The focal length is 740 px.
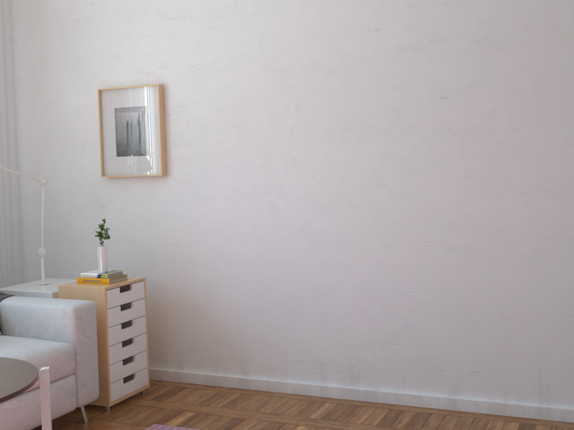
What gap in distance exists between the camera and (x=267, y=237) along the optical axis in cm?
404

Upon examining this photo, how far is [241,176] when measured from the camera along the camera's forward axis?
4085 mm

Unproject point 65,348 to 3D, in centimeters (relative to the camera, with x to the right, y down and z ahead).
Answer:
(-103, 62, 351)

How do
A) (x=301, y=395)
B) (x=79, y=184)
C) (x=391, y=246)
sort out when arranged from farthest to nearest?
(x=79, y=184)
(x=301, y=395)
(x=391, y=246)

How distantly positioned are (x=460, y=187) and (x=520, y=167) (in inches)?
11.9

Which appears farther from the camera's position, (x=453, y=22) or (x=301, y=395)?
(x=301, y=395)

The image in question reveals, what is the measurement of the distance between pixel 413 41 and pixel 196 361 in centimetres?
216

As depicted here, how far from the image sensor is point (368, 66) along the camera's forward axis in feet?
12.2

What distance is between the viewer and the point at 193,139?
4.20m

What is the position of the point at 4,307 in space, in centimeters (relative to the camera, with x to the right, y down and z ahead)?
(-140, 46, 374)

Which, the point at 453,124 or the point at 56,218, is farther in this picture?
the point at 56,218

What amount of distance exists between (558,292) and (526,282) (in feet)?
0.50

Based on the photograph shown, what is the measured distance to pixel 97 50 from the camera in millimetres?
4429

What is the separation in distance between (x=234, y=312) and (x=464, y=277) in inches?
51.7

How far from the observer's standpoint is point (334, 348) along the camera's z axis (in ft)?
12.9

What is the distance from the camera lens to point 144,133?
4280mm

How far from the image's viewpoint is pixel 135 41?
431cm

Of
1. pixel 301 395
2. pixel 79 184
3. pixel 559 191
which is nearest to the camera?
pixel 559 191

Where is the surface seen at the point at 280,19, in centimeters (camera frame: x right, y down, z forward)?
(-3, -104, 391)

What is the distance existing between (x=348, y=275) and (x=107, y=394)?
4.51ft

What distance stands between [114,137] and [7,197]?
794 millimetres

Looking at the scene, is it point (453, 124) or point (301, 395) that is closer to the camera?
point (453, 124)

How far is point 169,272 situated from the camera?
4.33m
